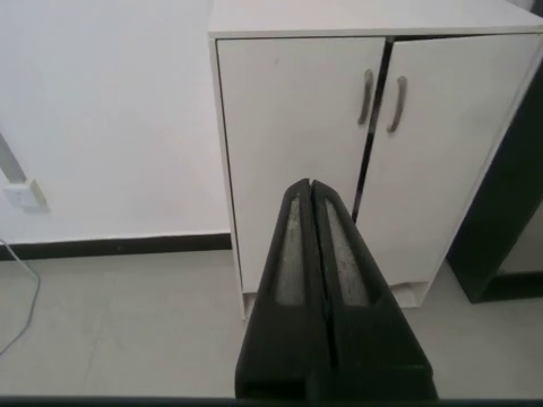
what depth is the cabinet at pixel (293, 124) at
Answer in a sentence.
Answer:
From the lens, the cabinet at pixel (293, 124) is about 540 millimeters away.
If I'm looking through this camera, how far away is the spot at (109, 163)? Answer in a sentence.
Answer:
The range from the camera to the spot at (109, 163) is 861 millimeters.
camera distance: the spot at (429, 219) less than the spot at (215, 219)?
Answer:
yes
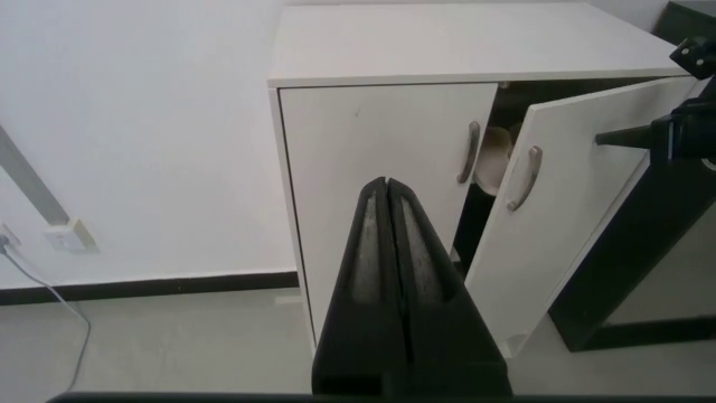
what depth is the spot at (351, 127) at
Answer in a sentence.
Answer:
From the lens, the spot at (351, 127) is about 368 millimeters away.
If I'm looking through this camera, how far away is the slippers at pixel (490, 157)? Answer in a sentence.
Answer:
The range from the camera to the slippers at pixel (490, 157) is 534 millimeters.
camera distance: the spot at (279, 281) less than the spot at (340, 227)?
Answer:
no
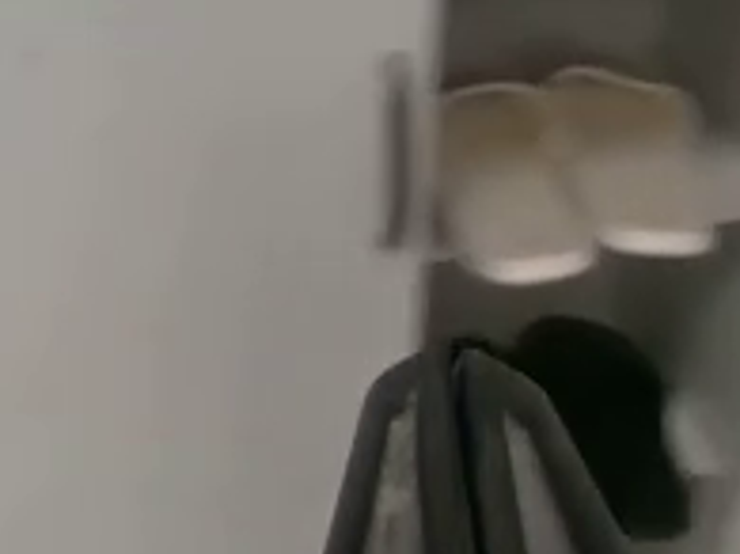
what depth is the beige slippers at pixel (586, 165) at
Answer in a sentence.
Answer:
From the lens, the beige slippers at pixel (586, 165) is about 625 millimeters away.
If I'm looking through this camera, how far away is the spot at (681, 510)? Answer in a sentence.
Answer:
The range from the camera to the spot at (681, 510) is 697 millimeters.
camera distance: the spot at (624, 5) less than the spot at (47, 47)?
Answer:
no
